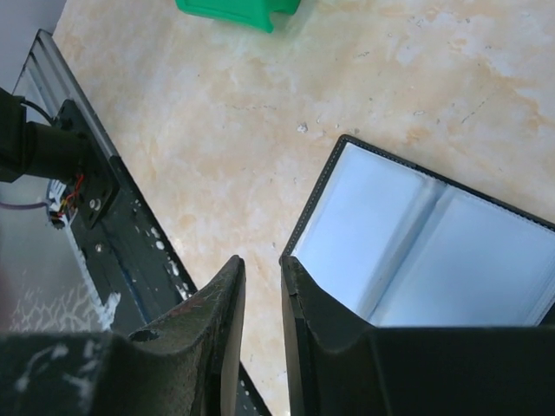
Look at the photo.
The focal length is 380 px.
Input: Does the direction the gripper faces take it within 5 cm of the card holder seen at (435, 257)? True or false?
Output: false
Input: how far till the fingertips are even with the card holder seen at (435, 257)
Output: 3.2 cm
